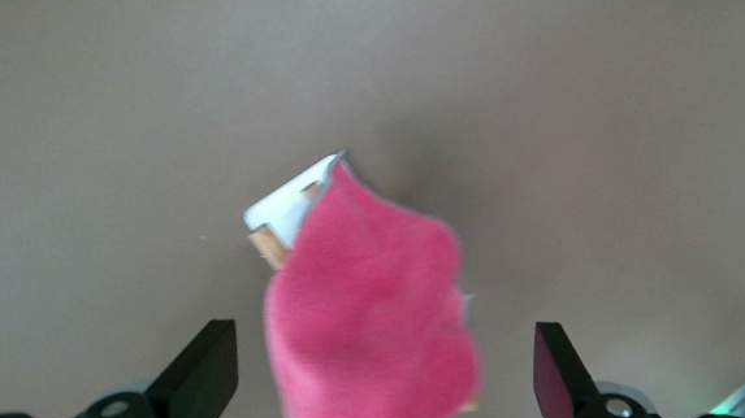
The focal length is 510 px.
The side-to-side move that centers the gripper on the towel at 372,343 is 24 mm left.
In the gripper's frame, the towel at 372,343 sits relative to its pointing line, up or down, at 98 mm down.
The towel at 372,343 is at a depth of 354 mm.
